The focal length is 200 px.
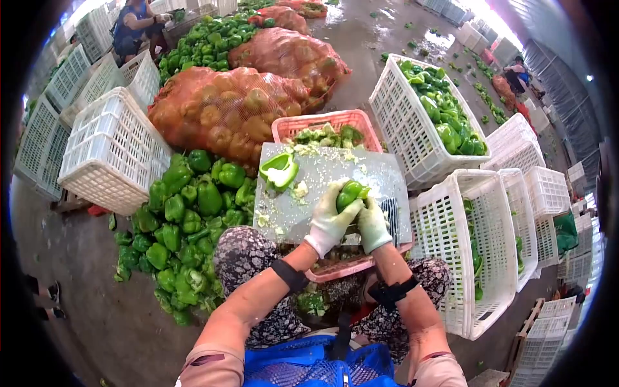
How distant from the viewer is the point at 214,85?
1.997ft

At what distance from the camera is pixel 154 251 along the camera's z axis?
1.671 feet

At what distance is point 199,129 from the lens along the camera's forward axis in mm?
639

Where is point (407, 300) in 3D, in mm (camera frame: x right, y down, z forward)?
(175, 207, 287)

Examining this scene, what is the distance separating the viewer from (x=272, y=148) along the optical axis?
1.908 feet

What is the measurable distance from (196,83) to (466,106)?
116.8 cm

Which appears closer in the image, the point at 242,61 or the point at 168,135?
the point at 168,135

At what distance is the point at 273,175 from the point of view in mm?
505

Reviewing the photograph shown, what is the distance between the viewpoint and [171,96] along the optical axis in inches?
25.31

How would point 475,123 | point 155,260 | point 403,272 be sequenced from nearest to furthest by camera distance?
point 403,272 < point 155,260 < point 475,123

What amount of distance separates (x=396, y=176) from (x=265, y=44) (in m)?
0.928

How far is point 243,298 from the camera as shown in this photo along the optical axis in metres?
0.272

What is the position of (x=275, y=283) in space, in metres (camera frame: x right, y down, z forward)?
(-0.059, 0.162, 0.299)

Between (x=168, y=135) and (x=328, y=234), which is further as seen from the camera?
(x=168, y=135)

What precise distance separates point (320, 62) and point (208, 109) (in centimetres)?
54.7

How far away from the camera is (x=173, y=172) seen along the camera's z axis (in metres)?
0.607

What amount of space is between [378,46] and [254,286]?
1.838 metres

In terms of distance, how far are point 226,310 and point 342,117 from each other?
2.225 ft

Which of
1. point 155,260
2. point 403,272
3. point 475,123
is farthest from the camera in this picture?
point 475,123

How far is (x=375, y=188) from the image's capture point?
57.9 cm

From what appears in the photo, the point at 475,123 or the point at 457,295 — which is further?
the point at 475,123

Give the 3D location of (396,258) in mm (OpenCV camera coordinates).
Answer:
(155, 131, 320)

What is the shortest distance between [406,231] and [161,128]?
0.998 meters
